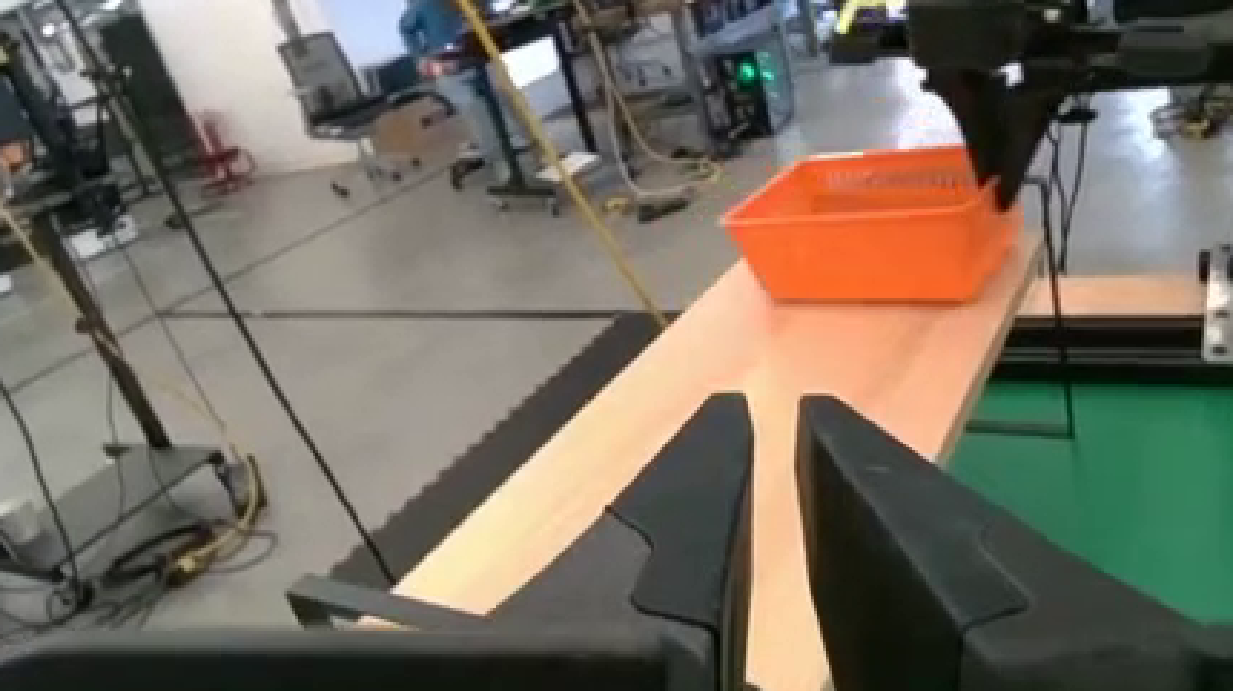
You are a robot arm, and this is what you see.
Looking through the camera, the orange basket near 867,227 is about 503 millimeters away.
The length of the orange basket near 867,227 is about 159 millimeters.
